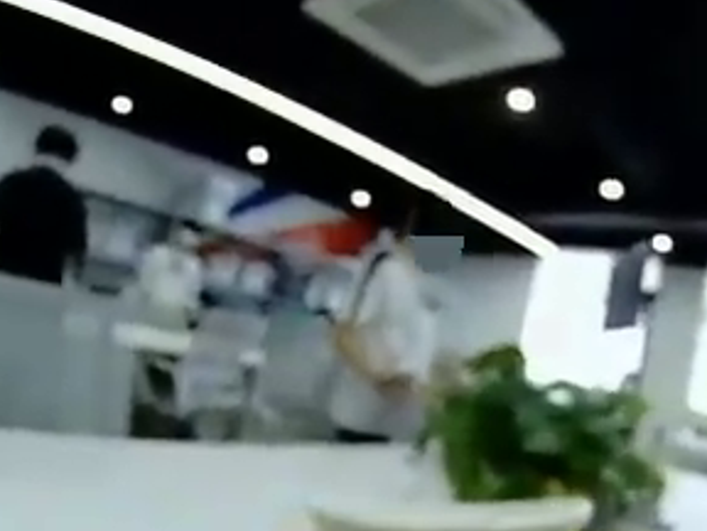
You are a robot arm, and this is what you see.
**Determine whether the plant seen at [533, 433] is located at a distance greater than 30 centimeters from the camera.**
Yes.

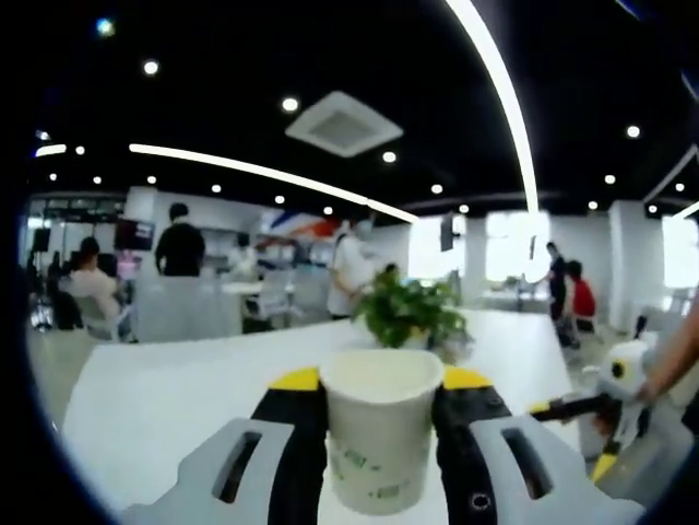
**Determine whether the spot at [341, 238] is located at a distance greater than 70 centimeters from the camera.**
Yes.

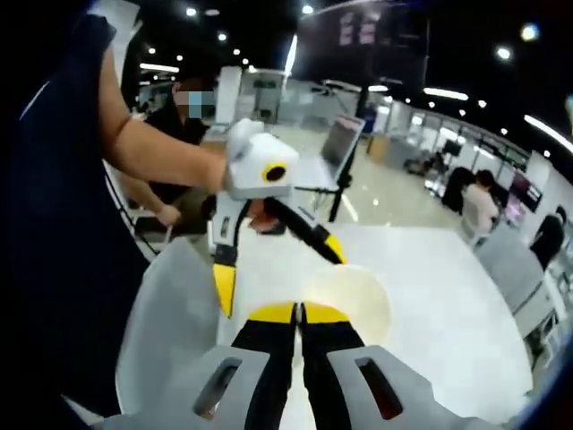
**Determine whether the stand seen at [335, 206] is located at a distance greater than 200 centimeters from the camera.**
No.

